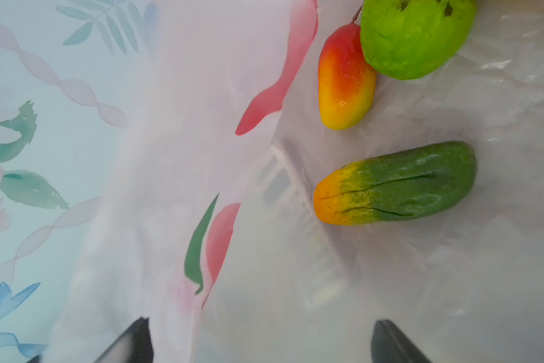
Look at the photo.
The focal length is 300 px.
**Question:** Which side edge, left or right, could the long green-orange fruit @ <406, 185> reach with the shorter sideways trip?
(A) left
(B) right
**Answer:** B

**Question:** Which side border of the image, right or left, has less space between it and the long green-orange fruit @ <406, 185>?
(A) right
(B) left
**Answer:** A

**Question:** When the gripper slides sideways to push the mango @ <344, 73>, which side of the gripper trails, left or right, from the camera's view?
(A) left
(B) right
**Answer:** A

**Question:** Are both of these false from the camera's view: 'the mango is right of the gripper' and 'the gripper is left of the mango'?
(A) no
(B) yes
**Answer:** A

